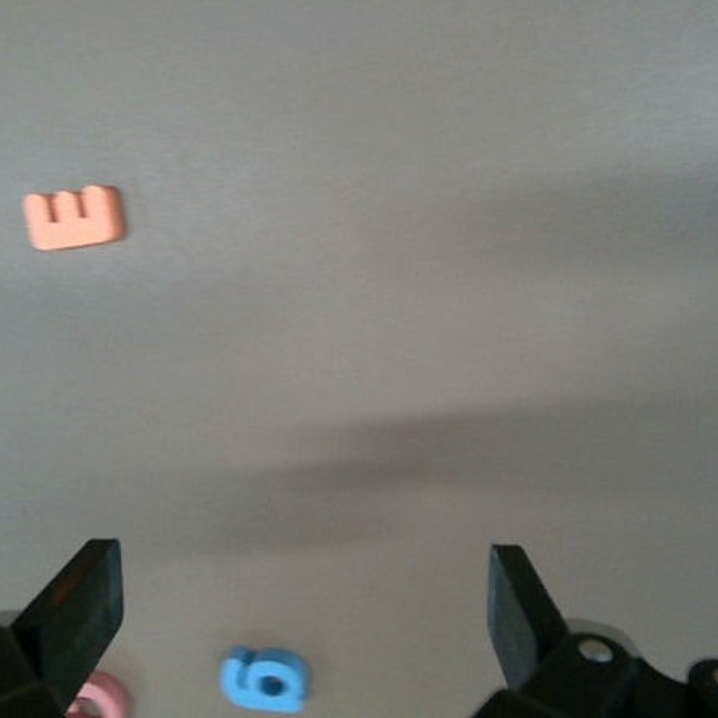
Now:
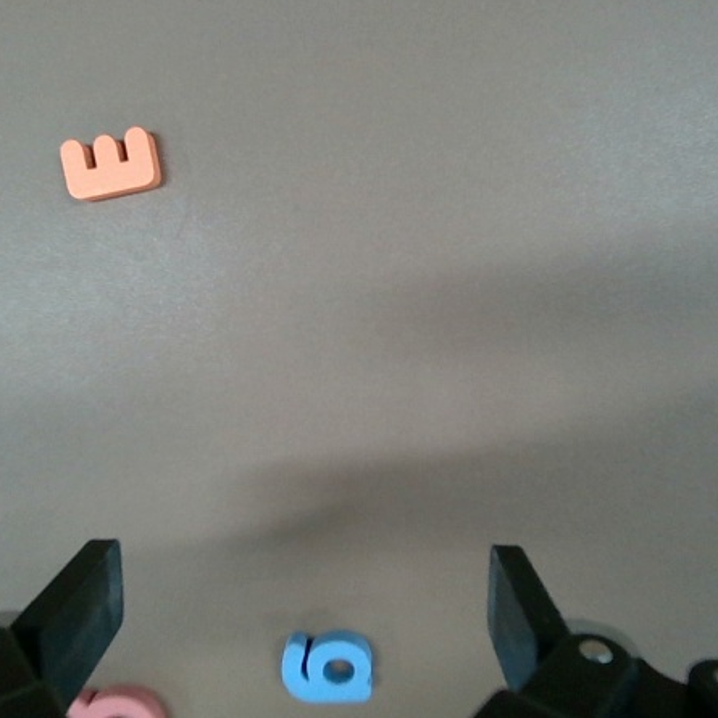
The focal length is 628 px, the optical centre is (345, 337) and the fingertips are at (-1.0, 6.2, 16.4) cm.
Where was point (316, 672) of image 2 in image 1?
[253, 684]
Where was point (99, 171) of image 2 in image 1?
[59, 225]
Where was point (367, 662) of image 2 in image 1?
[298, 680]
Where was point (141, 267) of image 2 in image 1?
[102, 311]
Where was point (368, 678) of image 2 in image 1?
[299, 693]
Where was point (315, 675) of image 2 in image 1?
[252, 686]
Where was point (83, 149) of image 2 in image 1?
[44, 203]
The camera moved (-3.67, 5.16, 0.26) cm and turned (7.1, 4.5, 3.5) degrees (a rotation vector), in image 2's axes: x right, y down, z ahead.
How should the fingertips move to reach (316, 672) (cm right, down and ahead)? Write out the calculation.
Match in image 1: (253, 684)
Lens distortion: small
Without the rotation = (253, 684) rotated by (-7.1, -4.5, -3.5) degrees = (218, 807)
Shift in y = 807 - 672 = 135 px
Pixels from centre = 807 - 337 = 470 px
Depth = (focal length * move down - pixels from centre * move ahead) / shift = (628 * 5.16 - 470 * 0.26) / 135 = (3240.48 - 122.2) / 135 = 3118.28 / 135 = 23.1 cm
Right of the camera ~ -1.1 cm
Down from the camera ~ 12.5 cm
From the fingertips = (right, down, depth) - fingertips = (-1.1, 12.5, 23.1) - (-1.0, 6.2, 16.4) = (-0.1, 6.3, 6.7) cm
Is that point where the fingertips would close? no
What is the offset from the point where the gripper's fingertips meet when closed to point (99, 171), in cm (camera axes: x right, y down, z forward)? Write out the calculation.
Match in image 1: (59, 225)
Lens distortion: small
Without the rotation = (59, 225) rotated by (-7.1, -4.5, -3.5) degrees = (-3, 321)
Shift in y = 321 - 171 = 150 px
Pixels from centre = 321 - 337 = -16 px
Depth = (focal length * move down - pixels from centre * move ahead) / shift = (628 * 5.16 - (-16) * 0.26) / 150 = (3240.48 - (-4.16)) / 150 = 3244.64 / 150 = 21.6 cm
Right of the camera = (x - centre x) * depth / focal length = (99 - 345) * 21.6 / 628 = -8.5 cm
Down from the camera = (y - centre y) * depth / focal length = (171 - 337) * 21.6 / 628 = -5.7 cm
From the fingertips = (right, down, depth) - fingertips = (-8.5, -5.7, 21.6) - (-1.0, 6.2, 16.4) = (-7.5, -11.9, 5.2) cm
Is that point where the fingertips would close? no
